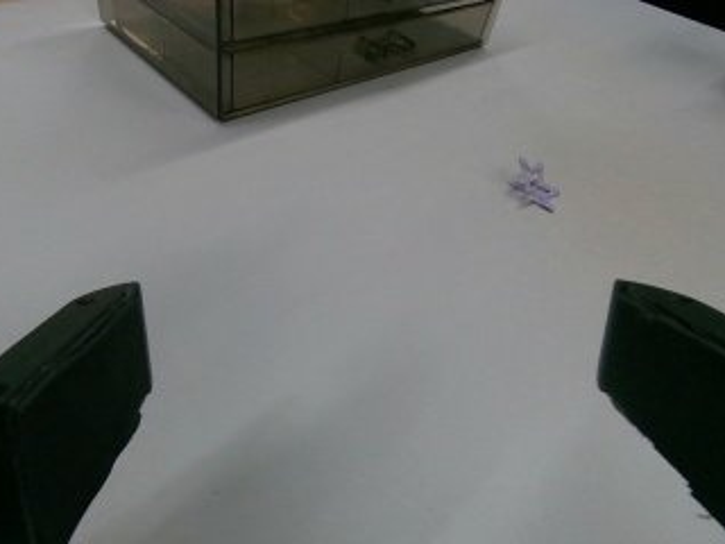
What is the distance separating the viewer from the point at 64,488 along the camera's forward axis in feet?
0.206

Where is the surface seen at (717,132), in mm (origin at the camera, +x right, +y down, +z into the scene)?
(233, -92, 343)

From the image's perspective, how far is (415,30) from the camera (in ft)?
1.012

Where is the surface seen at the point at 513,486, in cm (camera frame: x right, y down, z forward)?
(4.3, 6.2, 14.5)

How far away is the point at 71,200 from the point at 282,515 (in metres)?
0.147

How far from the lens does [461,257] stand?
0.209 metres

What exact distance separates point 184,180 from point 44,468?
0.168m

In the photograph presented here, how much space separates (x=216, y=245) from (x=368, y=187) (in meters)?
0.079

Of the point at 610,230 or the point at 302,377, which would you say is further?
the point at 610,230

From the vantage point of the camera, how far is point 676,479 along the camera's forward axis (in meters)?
0.157

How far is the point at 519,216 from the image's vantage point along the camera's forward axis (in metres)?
0.237

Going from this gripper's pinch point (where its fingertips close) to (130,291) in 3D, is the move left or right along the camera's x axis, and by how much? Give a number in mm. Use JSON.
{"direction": "left", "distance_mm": 41}

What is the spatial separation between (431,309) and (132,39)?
230mm

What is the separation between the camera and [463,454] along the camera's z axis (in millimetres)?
149

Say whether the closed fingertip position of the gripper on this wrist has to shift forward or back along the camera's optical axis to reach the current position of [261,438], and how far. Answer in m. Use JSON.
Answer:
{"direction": "forward", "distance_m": 0.025}

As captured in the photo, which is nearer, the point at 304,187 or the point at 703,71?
the point at 304,187

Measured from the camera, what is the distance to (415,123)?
280 mm

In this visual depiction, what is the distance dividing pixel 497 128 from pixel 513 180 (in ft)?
0.173

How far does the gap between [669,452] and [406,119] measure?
0.763 feet

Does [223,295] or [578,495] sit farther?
[223,295]

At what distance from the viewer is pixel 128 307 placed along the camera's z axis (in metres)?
0.082

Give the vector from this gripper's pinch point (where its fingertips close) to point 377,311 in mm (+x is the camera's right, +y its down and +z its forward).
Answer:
(5, 7, 66)

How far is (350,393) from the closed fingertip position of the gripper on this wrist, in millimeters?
51

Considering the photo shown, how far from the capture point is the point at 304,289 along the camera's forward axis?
181 mm

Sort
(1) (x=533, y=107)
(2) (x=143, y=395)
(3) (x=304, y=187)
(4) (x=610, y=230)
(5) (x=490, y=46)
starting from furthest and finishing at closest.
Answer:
(5) (x=490, y=46)
(1) (x=533, y=107)
(4) (x=610, y=230)
(3) (x=304, y=187)
(2) (x=143, y=395)

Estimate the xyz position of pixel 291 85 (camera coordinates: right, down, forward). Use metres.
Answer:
(-0.039, -0.100, 0.262)

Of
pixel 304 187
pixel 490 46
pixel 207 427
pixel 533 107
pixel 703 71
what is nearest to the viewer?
pixel 207 427
